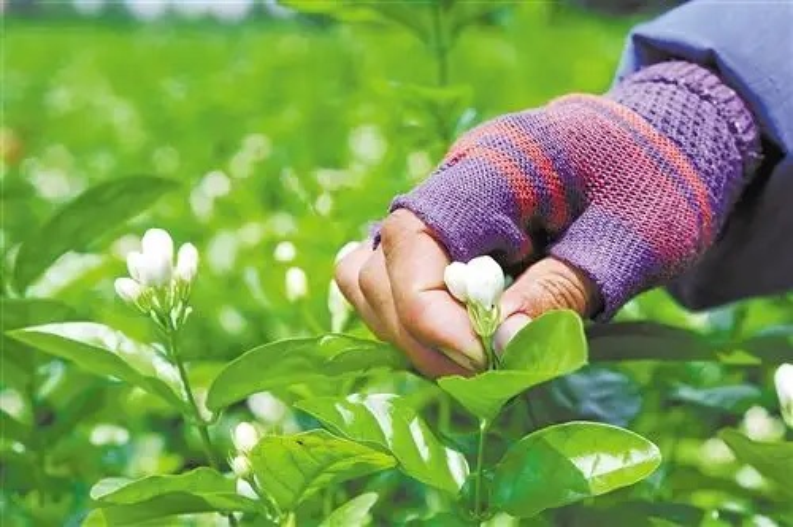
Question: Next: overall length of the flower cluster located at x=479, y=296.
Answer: 37 millimetres

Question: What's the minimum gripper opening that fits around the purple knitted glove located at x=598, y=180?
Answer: 79 millimetres

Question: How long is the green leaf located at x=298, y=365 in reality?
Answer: 69 millimetres

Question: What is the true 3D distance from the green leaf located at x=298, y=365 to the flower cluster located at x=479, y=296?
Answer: 100 millimetres

